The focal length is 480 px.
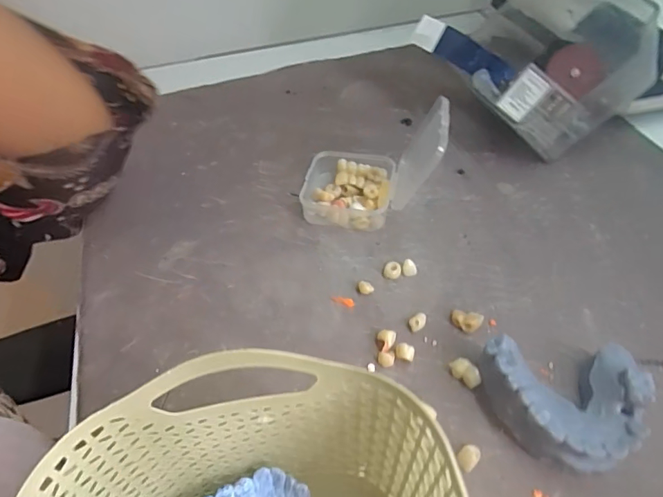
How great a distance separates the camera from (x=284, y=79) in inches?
16.68

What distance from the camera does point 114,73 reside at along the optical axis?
0.819ft

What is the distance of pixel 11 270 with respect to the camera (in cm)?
28.5

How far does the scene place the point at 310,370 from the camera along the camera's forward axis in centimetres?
14.4

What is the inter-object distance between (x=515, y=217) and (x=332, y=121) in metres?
0.162

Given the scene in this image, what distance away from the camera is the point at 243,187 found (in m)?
0.329

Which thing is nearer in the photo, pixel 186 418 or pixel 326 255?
pixel 186 418

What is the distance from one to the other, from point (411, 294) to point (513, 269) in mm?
62

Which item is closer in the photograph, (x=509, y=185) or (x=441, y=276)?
(x=441, y=276)

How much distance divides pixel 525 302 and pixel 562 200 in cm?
8.8

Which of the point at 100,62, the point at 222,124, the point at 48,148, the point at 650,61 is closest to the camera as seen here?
the point at 48,148

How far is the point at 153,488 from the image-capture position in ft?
0.566

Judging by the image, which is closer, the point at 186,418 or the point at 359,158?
the point at 186,418

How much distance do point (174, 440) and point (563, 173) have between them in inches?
11.36

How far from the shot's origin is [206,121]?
38.5 centimetres

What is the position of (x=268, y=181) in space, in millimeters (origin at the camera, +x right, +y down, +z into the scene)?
(-44, -47, 332)

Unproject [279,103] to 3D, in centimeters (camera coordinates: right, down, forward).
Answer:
(-4.4, -12.1, 39.8)

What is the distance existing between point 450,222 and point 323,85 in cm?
19.0

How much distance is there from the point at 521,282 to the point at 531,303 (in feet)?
0.048

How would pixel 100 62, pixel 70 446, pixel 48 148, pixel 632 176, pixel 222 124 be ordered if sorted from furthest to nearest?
pixel 222 124
pixel 632 176
pixel 100 62
pixel 48 148
pixel 70 446

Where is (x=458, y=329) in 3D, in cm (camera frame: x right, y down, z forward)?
(6.6, 4.2, 24.5)

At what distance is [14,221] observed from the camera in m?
0.257

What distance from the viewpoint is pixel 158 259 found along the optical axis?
288 millimetres
